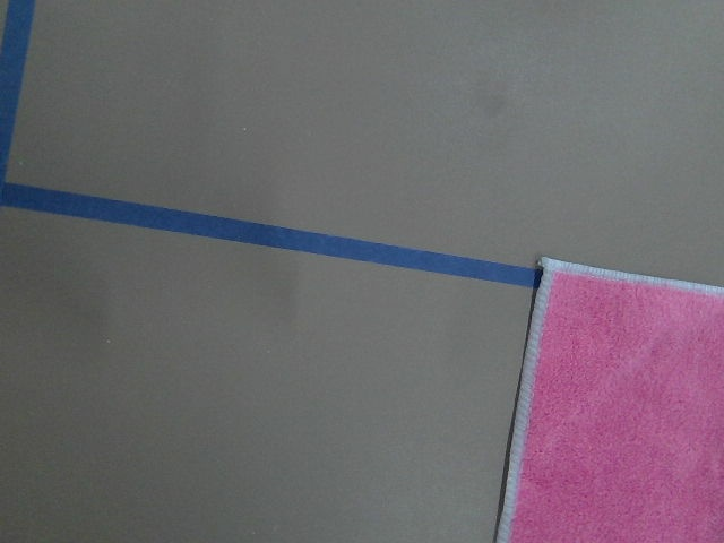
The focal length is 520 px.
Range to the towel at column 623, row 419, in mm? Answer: Approx. 293mm.
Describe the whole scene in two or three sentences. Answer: A plain grey-brown surface fills most of the view, with one blue strip running across it and another at the upper left, meeting near the left edge. A fuzzy pink cloth with a pale stitched border lies in the bottom right, its corner at the end of the visible part of the longer strip.
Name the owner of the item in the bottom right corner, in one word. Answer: Unknown
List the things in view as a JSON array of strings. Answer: ["pink cloth with pale stitched edging", "blue strip across the surface", "blue strip at the left edge", "grey-brown surface"]
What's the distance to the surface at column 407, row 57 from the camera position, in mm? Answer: Approx. 263mm.
